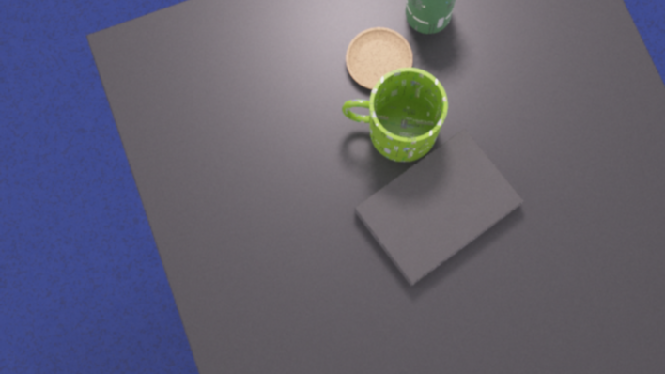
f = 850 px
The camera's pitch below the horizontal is 76 degrees.
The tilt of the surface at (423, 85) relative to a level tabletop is 89 degrees.
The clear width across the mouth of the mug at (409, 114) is 0.090 m.
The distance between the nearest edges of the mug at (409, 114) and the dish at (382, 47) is 0.012 m.
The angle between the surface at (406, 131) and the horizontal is 0 degrees.
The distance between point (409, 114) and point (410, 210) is 0.143 m.
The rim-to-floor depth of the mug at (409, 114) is 0.100 m.
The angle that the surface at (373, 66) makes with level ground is 0 degrees.
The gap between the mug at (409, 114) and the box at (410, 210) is 0.006 m.
